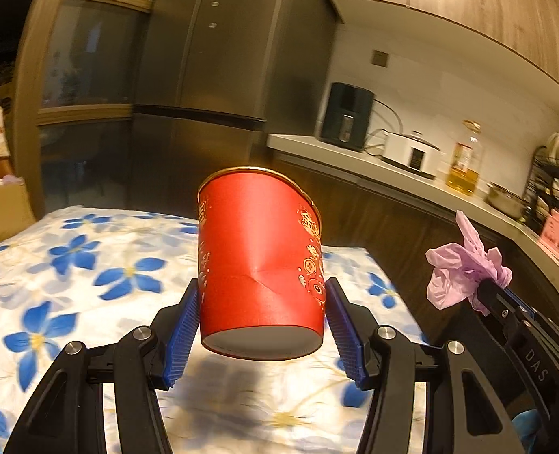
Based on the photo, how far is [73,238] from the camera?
316 mm

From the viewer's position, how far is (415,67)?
99.7cm

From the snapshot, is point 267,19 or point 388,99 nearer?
point 267,19

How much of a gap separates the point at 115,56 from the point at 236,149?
86.4 centimetres

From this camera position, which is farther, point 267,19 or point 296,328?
point 267,19

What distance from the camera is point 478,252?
15.1 cm

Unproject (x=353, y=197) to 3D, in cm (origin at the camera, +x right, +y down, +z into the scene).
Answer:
(25.7, -10.1, 83.7)

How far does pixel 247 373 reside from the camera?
0.21 meters

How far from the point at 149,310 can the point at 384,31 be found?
5.152ft

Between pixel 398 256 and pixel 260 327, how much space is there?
0.87 metres

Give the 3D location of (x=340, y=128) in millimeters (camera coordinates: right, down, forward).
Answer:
(274, -433, 1022)

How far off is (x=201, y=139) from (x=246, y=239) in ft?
2.84

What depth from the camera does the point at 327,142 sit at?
110.2 cm

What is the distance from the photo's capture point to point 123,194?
3.902 feet

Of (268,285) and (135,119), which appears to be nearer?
(268,285)

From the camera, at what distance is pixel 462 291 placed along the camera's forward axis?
0.14 metres

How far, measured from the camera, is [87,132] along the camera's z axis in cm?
85.9
